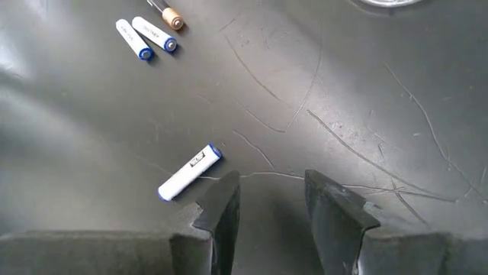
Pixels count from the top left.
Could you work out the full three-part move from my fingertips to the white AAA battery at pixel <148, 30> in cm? left by 8.3, up by 6.7 and forward by 10.2
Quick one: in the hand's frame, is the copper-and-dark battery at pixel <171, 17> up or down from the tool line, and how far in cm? up by 7.5
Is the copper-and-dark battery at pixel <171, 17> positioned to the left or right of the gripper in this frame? left
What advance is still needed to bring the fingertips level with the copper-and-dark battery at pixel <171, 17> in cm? 10.1
